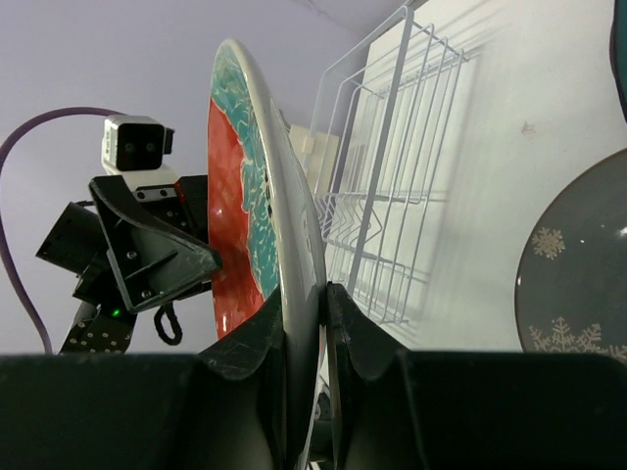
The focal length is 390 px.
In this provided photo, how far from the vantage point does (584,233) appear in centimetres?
29.7

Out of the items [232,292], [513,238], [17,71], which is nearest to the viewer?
[232,292]

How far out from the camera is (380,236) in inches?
25.09

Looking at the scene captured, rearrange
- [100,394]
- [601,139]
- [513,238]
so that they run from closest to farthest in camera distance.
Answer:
1. [100,394]
2. [601,139]
3. [513,238]

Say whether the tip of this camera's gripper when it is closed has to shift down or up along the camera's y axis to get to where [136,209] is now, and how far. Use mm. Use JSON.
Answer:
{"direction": "up", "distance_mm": 38}

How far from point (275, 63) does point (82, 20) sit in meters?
0.358

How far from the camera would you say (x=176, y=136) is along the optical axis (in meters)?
0.759

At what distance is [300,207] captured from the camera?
4.75 inches

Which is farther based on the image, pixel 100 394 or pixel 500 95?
pixel 500 95

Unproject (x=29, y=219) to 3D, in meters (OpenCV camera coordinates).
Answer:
(-0.501, -0.025, 0.682)

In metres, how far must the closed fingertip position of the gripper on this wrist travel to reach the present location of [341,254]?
0.623

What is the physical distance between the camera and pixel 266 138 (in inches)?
4.71

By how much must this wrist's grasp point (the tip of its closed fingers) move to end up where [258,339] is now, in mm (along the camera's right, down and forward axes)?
(-12, 3, -63)

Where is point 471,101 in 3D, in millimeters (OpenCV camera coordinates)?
(204, -167, 485)

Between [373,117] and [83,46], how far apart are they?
54.9 cm

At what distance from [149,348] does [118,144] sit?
0.564m

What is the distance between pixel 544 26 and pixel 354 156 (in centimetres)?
43.3

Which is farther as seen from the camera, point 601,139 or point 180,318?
point 180,318

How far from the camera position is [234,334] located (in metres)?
0.090

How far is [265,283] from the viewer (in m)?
0.203

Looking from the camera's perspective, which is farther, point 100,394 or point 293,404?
point 293,404

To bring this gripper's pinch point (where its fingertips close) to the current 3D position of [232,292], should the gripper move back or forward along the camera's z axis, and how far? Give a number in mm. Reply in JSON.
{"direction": "forward", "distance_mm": 86}

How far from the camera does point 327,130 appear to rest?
83.7 cm

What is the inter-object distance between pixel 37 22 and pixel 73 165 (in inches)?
9.93

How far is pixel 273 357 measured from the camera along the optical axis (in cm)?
7.5

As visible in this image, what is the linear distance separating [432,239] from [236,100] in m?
0.370

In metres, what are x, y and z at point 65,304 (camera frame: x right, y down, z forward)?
(-0.453, 0.130, 0.707)
